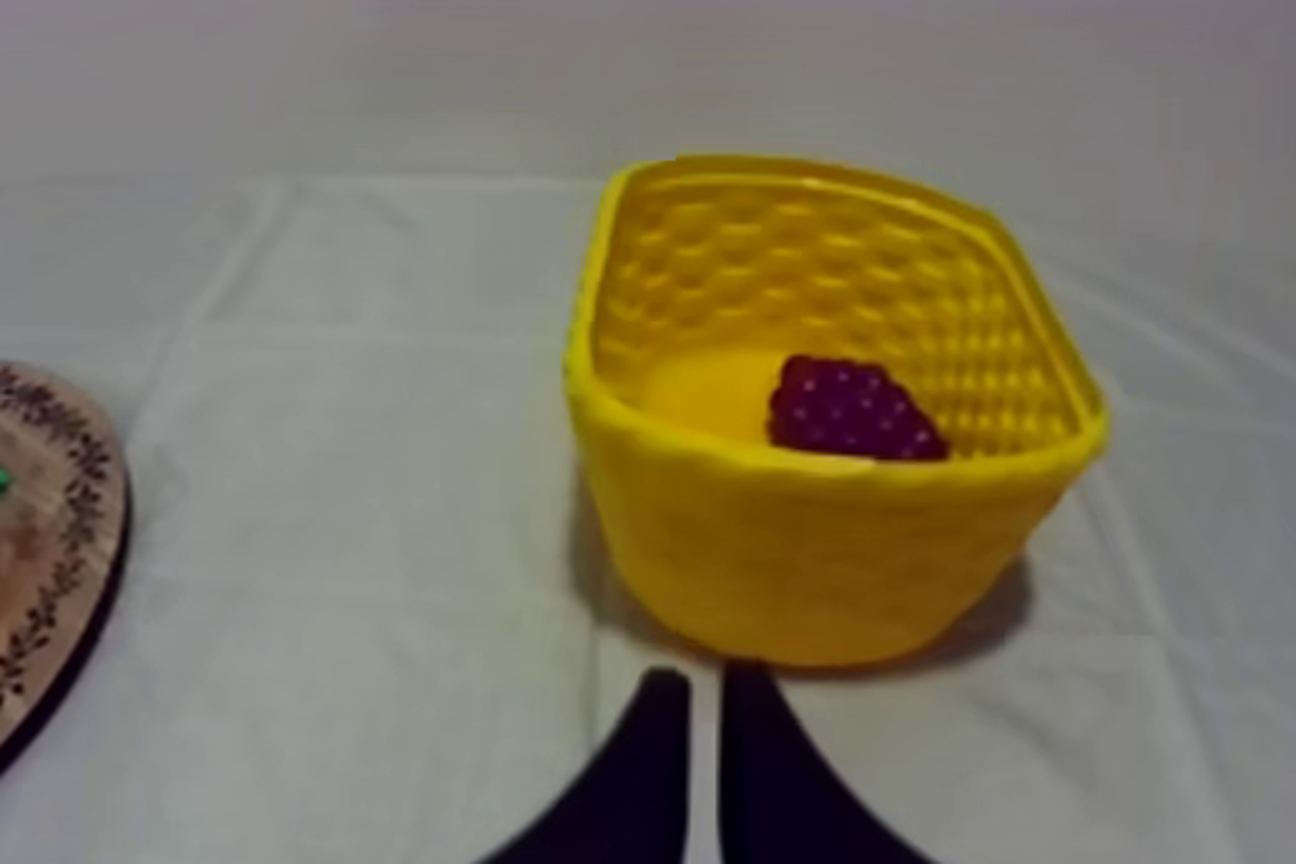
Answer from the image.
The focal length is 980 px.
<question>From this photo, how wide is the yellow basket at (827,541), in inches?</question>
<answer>6.4 in</answer>
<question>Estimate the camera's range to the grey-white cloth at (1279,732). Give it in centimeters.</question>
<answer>34.2 cm</answer>
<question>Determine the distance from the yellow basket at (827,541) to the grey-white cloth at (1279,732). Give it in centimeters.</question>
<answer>21.8 cm</answer>
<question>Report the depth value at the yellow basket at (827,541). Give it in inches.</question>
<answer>11.1 in</answer>
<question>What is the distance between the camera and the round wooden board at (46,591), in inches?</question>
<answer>12.0 in</answer>
